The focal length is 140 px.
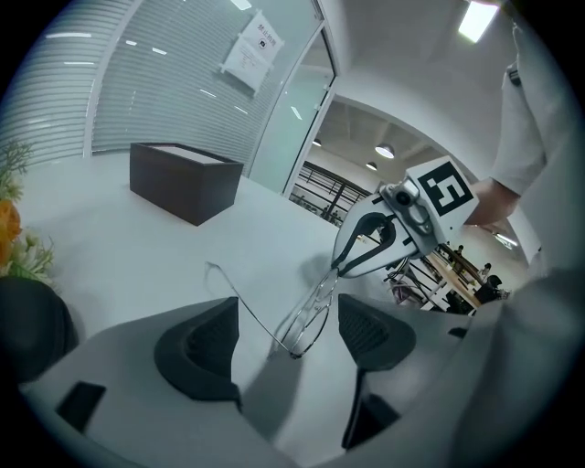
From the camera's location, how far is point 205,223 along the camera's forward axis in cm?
21.0

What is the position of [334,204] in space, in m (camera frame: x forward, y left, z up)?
(2.234, -0.719, 0.450)

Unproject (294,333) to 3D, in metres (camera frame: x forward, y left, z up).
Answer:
(0.123, -0.004, -0.106)

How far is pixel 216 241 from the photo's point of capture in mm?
188

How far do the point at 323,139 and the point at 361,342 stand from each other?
5.056m

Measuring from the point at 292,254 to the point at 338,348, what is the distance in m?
0.157

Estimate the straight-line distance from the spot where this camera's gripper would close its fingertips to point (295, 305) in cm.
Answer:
5.8

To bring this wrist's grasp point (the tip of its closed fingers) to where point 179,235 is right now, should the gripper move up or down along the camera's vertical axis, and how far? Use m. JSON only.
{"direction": "up", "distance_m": 0.047}

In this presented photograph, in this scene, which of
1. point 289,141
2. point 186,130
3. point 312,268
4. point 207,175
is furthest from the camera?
point 289,141

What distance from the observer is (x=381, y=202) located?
0.159 metres

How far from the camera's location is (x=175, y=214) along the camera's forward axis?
0.189 m

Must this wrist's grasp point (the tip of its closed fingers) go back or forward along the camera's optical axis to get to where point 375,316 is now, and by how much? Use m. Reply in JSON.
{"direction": "back", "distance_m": 0.057}

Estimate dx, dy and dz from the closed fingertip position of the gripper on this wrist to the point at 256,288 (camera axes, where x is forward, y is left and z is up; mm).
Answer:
(44, 49, -15)

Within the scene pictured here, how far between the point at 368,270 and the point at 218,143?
1.020 m

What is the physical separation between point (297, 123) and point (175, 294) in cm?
201.9

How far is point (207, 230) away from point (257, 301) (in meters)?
0.136

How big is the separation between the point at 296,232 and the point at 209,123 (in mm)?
837

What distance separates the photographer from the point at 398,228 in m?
0.146

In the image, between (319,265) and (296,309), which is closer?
(296,309)

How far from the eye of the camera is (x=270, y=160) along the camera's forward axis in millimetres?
1480

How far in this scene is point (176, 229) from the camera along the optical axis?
0.554ft

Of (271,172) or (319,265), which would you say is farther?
(271,172)

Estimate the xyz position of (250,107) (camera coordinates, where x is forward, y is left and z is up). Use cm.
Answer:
(75.4, 28.3, 87.0)

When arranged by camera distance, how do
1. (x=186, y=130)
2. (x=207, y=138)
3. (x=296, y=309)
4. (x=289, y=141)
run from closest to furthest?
(x=296, y=309) → (x=186, y=130) → (x=207, y=138) → (x=289, y=141)

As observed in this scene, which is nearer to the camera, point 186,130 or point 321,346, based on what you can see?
point 321,346

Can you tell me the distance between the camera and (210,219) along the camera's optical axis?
224 mm

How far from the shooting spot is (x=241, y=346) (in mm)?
94
